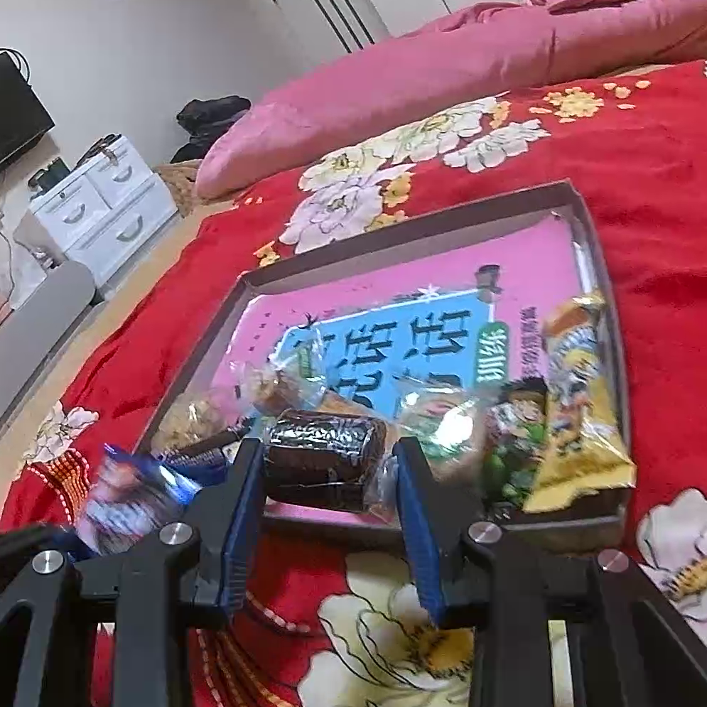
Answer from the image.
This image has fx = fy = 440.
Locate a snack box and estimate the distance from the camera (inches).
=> (407, 237), 12.9 inches
